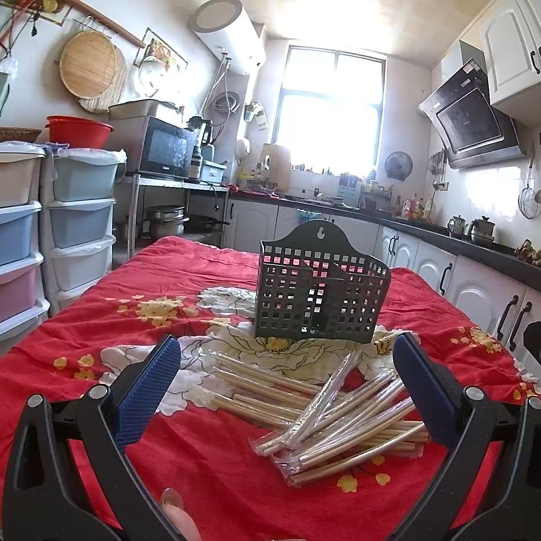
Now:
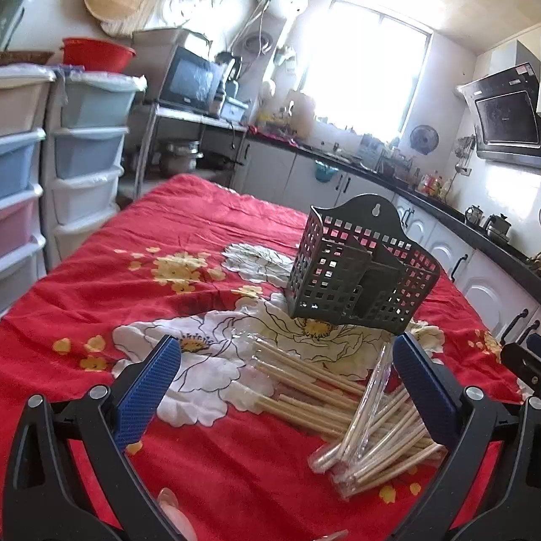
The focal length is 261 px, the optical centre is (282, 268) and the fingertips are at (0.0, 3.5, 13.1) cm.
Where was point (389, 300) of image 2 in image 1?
[345, 310]
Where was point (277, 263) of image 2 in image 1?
[247, 298]
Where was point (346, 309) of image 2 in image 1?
[304, 325]
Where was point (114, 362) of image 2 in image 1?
[100, 374]
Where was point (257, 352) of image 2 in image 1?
[220, 365]
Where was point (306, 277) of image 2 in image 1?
[260, 300]
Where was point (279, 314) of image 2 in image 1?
[241, 335]
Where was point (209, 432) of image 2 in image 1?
[168, 420]
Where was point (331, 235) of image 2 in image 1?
[283, 263]
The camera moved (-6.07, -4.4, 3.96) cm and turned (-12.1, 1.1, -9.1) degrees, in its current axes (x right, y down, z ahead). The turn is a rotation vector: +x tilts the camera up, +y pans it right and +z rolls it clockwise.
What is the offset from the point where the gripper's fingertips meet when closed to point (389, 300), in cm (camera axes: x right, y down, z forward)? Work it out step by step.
In image 1: (345, 310)
Lens distortion: too large to triangulate
Depth ≈ 30.6 cm
Right of the camera ≈ 13.4 cm
Down from the camera ≈ 3.9 cm
Offset = (right, down, depth) − fingertips = (13.4, 3.9, 30.6) − (0.0, 3.5, 13.1) = (13.4, 0.4, 17.5) cm
Between the fingers? no
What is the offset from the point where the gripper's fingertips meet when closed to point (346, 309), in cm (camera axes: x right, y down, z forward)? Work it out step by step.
In image 1: (304, 325)
Lens distortion: small
Corrected for the turn = (304, 325) rotated by (12.1, -1.1, 9.1) degrees = (294, 271)
Parallax in x = 294 − 346 = -52 px
Pixels from centre = 294 − 282 = 12 px
Depth = (focal length × move right − pixels from centre × move ahead) ÷ parallax = (261 × (-6.07) − 12 × 3.96) ÷ (-52) = (-1584.27 − 47.52) ÷ (-52) = -1631.79 ÷ (-52) = 31.4 cm
Right of the camera ≈ 7.9 cm
Down from the camera ≈ 5.1 cm
Offset = (right, down, depth) − fingertips = (7.9, 5.1, 31.4) − (0.0, 3.5, 13.1) = (7.9, 1.6, 18.3) cm
Between the fingers? no
